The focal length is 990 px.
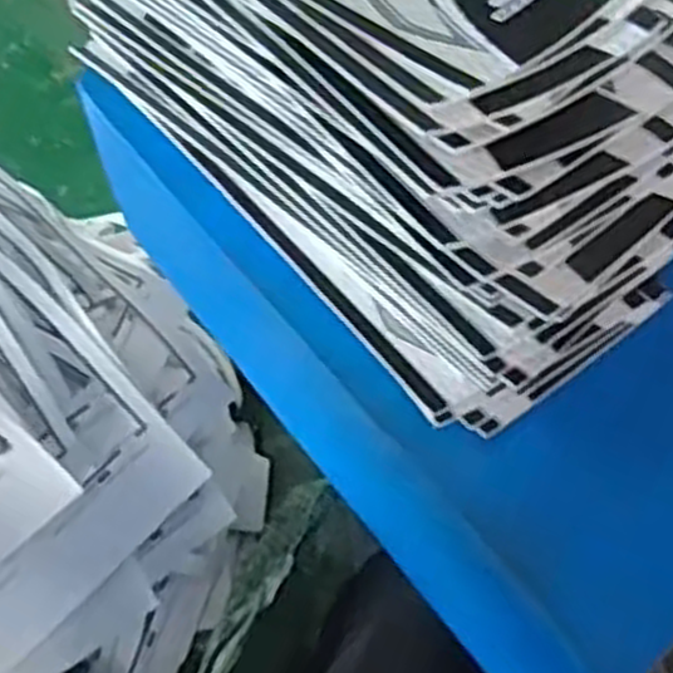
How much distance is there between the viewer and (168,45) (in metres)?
0.42

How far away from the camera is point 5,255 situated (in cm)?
75.4

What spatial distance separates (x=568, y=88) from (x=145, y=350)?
0.53 metres

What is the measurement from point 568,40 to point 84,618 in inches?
20.44

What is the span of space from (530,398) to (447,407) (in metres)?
0.03

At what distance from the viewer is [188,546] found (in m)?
0.76

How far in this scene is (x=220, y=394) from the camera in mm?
800

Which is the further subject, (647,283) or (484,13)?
(647,283)

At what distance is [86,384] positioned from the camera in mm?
712

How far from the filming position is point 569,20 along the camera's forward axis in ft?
0.96

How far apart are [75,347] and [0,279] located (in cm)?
7.5

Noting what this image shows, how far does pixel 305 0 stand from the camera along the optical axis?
31.0 centimetres

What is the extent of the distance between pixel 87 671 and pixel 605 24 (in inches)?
24.33

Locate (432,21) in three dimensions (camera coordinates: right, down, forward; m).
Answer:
(0.029, -0.097, 0.296)

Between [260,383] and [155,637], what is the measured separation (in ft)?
1.10

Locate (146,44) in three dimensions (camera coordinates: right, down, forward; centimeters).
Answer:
(-8.3, -12.7, 42.7)

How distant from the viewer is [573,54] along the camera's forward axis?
0.28 m

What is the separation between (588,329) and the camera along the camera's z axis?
1.126ft

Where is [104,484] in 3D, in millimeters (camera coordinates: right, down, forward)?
(-152, 96, 677)
